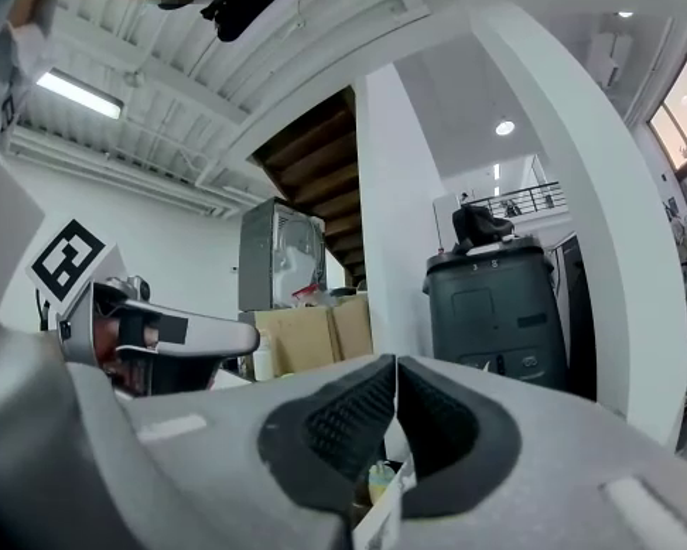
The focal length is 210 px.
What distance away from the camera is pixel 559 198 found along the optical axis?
353.7 cm

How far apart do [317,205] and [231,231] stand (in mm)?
1539

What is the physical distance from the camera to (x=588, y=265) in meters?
0.400

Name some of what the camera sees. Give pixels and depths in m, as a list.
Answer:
- dark grey plastic cabinet [501, 306]: 0.676 m

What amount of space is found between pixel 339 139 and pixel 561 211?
18.469 feet

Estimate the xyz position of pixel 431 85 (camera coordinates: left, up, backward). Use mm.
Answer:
(-1817, 4355, -3488)

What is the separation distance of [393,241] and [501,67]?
1.060 m

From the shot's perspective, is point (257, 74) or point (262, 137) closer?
point (257, 74)

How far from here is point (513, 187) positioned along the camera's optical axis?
14.921 ft

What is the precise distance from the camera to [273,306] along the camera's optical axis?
1.495m

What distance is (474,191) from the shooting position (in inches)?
207.59

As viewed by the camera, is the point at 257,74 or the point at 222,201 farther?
the point at 222,201

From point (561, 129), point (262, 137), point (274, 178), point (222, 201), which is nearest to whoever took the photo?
point (561, 129)

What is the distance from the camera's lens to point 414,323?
1114mm

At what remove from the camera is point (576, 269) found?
635 millimetres

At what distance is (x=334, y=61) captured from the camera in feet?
3.387

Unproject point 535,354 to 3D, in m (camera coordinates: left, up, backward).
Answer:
(-0.689, -0.326, -0.582)

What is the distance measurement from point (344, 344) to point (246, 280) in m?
1.211
